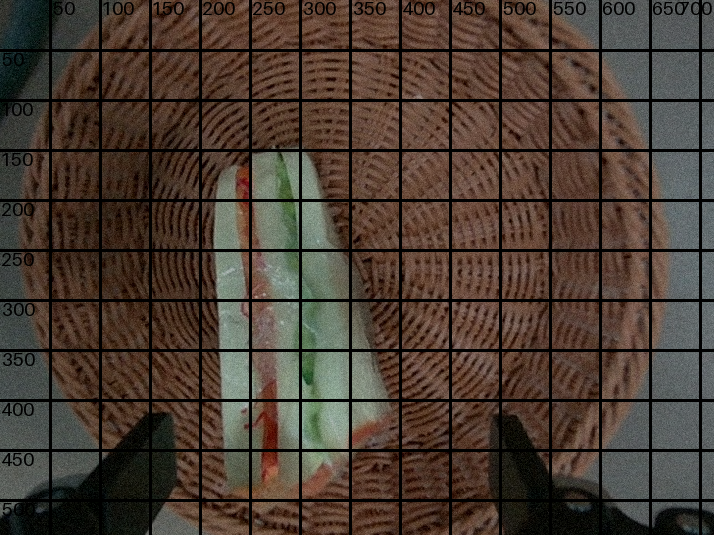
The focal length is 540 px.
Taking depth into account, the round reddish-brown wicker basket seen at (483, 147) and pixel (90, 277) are 20.9 cm apart.
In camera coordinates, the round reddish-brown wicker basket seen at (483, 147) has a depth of 25.3 cm.
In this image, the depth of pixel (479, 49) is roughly 22.7 cm.
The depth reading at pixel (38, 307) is 26.4 cm.
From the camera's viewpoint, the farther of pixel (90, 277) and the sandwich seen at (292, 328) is pixel (90, 277).
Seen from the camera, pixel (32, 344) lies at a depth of 33.6 cm.
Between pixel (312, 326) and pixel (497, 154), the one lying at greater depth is pixel (497, 154).
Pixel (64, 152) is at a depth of 25.1 cm.
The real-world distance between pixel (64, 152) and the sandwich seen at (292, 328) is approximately 14.4 cm.
